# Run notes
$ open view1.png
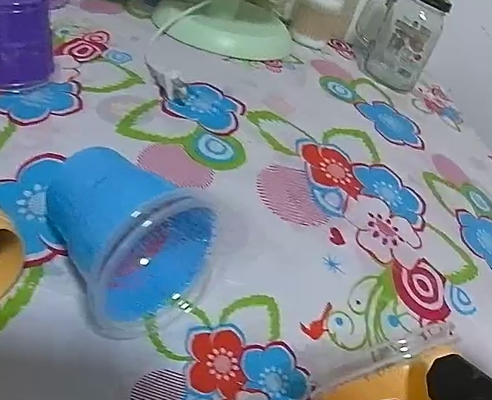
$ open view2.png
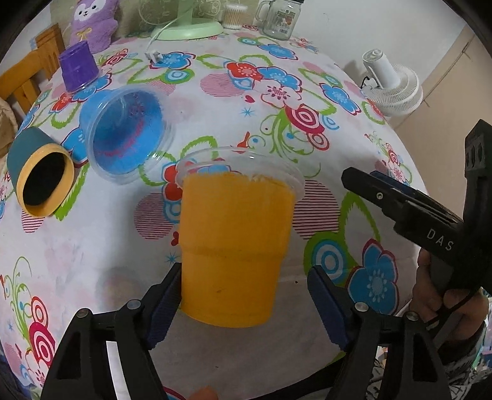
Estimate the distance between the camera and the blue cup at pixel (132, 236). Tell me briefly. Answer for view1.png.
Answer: It's 17.1 centimetres away.
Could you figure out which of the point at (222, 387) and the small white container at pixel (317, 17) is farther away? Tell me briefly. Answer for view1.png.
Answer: It would be the small white container at pixel (317, 17).
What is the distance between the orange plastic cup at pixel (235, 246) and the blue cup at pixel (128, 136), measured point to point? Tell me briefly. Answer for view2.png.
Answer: The distance is about 15.7 centimetres.
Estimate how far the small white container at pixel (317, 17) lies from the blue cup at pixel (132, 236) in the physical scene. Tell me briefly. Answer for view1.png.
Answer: They're about 48.5 centimetres apart.
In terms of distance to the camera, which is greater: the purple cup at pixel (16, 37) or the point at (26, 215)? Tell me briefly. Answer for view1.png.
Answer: My answer is the purple cup at pixel (16, 37).
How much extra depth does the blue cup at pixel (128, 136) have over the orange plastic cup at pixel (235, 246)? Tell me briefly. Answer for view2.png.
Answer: Looks like 7.3 centimetres.
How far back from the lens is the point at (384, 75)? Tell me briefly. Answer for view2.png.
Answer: Depth: 45.9 centimetres.
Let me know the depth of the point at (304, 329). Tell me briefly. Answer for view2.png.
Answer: 12.0 centimetres from the camera.
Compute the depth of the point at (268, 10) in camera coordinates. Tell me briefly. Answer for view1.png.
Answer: Somewhere near 62.2 centimetres.
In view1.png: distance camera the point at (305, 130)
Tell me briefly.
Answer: Estimated at 41.0 centimetres.
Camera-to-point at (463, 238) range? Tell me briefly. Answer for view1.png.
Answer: Maybe 36.8 centimetres.
